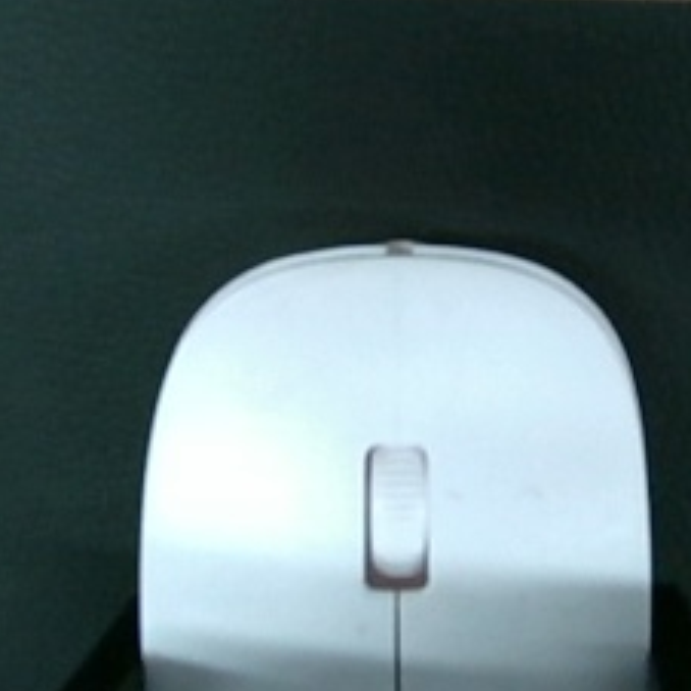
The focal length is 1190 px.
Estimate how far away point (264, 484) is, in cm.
14.0
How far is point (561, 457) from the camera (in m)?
0.142
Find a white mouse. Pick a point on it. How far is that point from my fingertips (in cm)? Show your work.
Where the fingertips would meet: pixel (409, 681), depth ≈ 16.4 cm
White mouse: pixel (395, 502), depth ≈ 14.2 cm
Ahead = object depth − fingertip depth = 14.2 − 16.4 = -2.2 cm
Right of the fingertips ≈ 0.0 cm
Down from the fingertips ≈ -3.0 cm
Distance = √(ahead² + right² + down²) = √((-2.2)² + 0.0² + (-3.0)²) = 3.7 cm
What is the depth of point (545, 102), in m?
0.149
